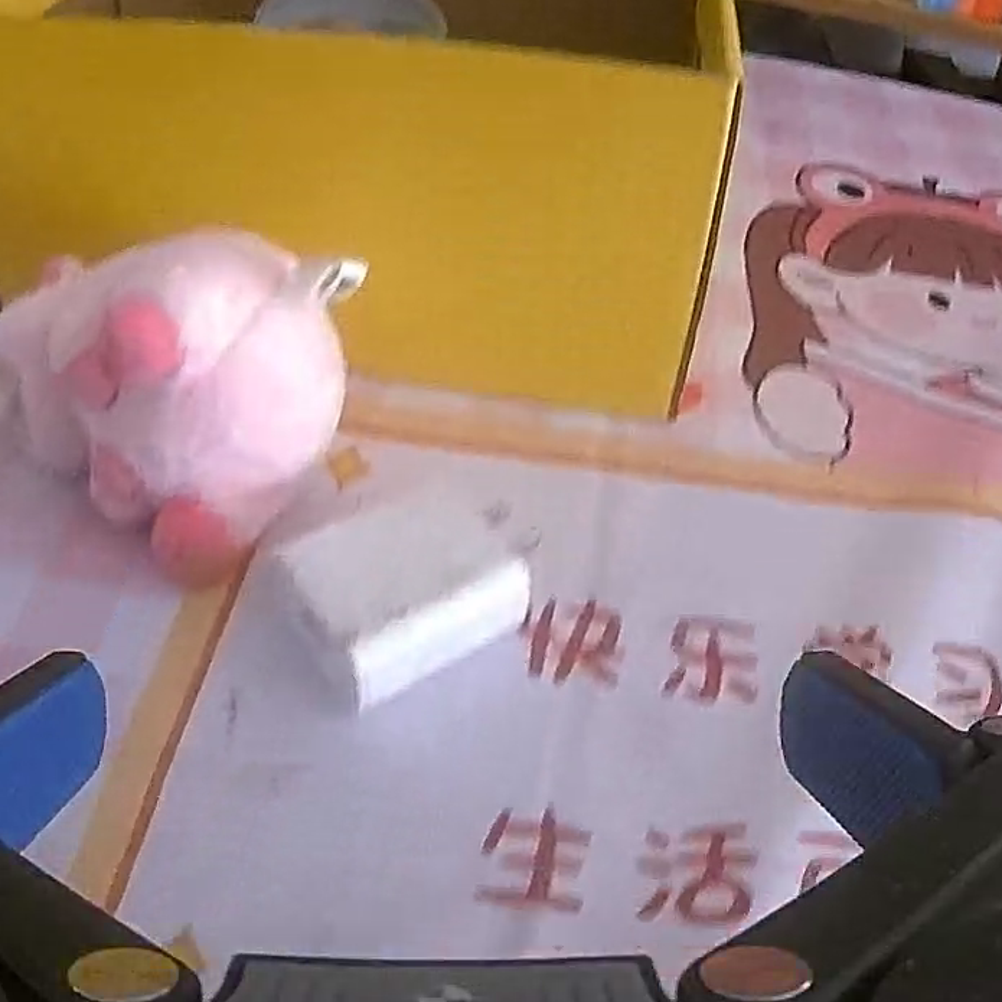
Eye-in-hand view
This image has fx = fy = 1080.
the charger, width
around 5.4 cm
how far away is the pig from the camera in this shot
around 25.4 cm
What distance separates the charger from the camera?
around 25.3 cm
